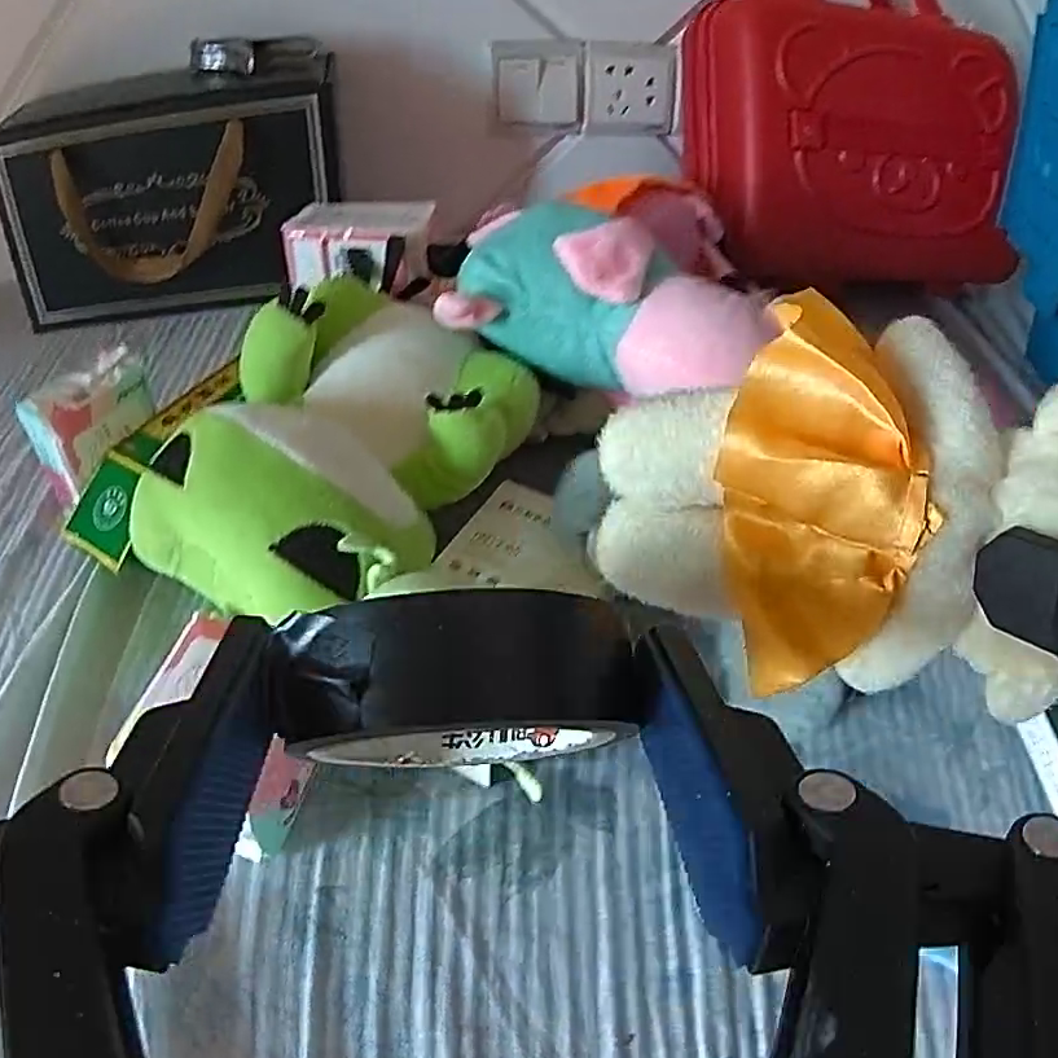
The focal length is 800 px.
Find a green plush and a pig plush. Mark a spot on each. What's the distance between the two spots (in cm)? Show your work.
Green plush: pixel (282, 500), depth ≈ 31.6 cm
Pig plush: pixel (578, 290), depth ≈ 36.0 cm
Offset across the image ≈ 15.7 cm
Depth offset = 36.0 - 31.6 = 4.4 cm
Total distance = √(offset across the image² + depth offset²) = √(15.7² + 4.4²) = 16.3 cm
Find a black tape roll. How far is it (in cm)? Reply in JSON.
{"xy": [426, 676], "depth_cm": 9.9}
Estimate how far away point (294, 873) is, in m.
0.278
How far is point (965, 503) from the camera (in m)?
0.141
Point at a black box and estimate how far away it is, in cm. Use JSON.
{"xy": [240, 144], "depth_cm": 55.1}
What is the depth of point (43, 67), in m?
0.615
